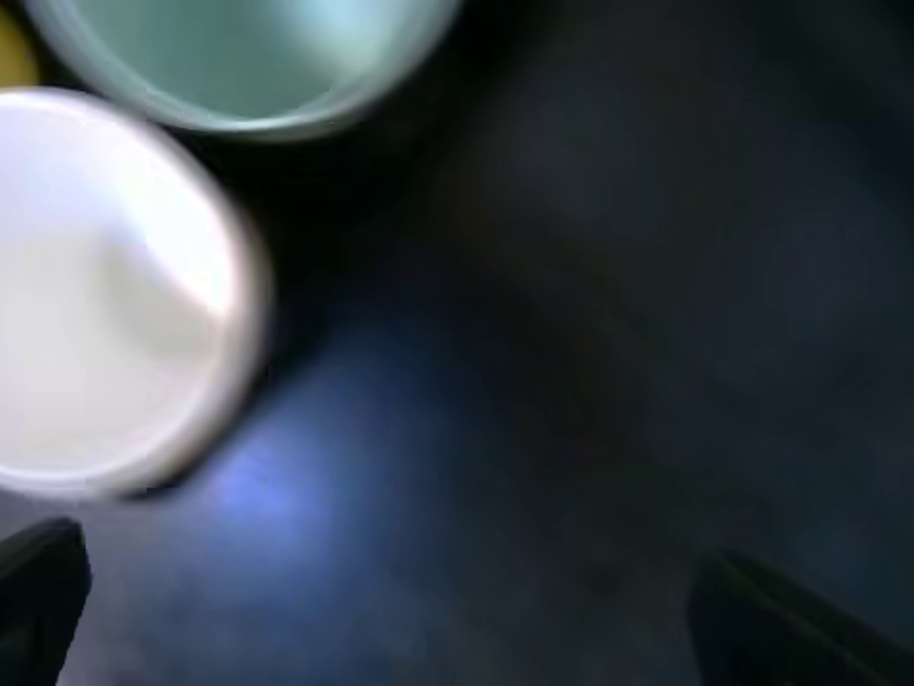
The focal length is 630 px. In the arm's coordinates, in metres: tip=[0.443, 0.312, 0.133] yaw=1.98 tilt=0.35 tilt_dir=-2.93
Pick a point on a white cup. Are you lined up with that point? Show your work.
White cup: at (33, 180)
Where the gripper would land: (368, 389)
Error right in the image ≈ -0.065 m
Error up in the image ≈ 0.058 m
Image right, in the arm's axes = (cos(yaw), sin(yaw)) = (cos(1.98), sin(1.98)) = (-0.398, 0.917)
Image up, in the arm's axes = (-sin(yaw), cos(yaw)) = (-0.917, -0.398)
Move = error right × image right + error up × image up = -0.065 × (-0.398, 0.917) + 0.058 × (-0.917, -0.398) = (-0.027, -0.083) m
New position = tip + move = (0.443, 0.312) + (-0.027, -0.083) = (0.416, 0.229) m
Length of the move = √((-0.027)² + (-0.083)²) = 0.087 m
Lined up (within 0.02 m)? 0.087 ≥ 0.02, so no
